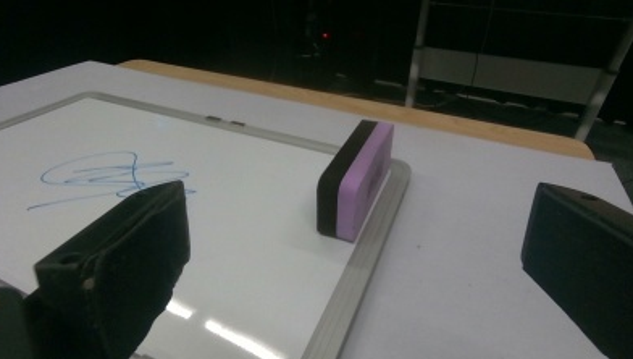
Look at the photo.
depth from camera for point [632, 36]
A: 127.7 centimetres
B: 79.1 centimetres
A
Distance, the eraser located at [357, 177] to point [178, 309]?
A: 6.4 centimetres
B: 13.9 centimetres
B
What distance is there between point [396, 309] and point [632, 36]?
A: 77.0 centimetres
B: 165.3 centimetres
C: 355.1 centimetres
B
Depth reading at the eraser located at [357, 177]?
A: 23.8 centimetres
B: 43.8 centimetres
A
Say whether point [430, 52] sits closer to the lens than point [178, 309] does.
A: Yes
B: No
B
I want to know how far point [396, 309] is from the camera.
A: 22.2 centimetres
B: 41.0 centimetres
A
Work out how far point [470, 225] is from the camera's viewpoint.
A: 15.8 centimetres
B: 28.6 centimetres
B
